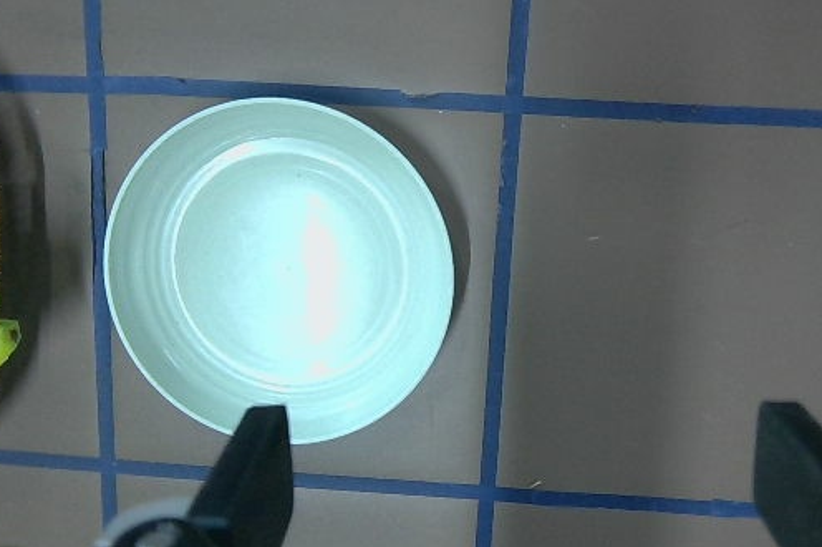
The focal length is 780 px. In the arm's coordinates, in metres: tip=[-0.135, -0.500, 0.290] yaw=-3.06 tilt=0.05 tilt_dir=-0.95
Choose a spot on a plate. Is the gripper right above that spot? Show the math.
Plate: at (279, 269)
Spot straight below the gripper: (511, 219)
Gap right in the image ≈ -0.134 m
Gap up in the image ≈ -0.027 m
Image right, in the arm's axes = (cos(yaw), sin(yaw)) = (cos(-3.06), sin(-3.06)) = (-0.997, -0.082)
Image up, in the arm's axes = (-sin(yaw), cos(yaw)) = (0.082, -0.997)
Move = gap right × image right + gap up × image up = -0.134 × (-0.997, -0.082) + (-0.027) × (0.082, -0.997) = (0.131, 0.038) m
Target = tip + move = (-0.135, -0.500) + (0.131, 0.038) = (-0.004, -0.462) m
Length of the move = √(0.131² + 0.038²) = 0.136 m
Lined up (within 0.02 m)? 0.136 ≥ 0.02, so no
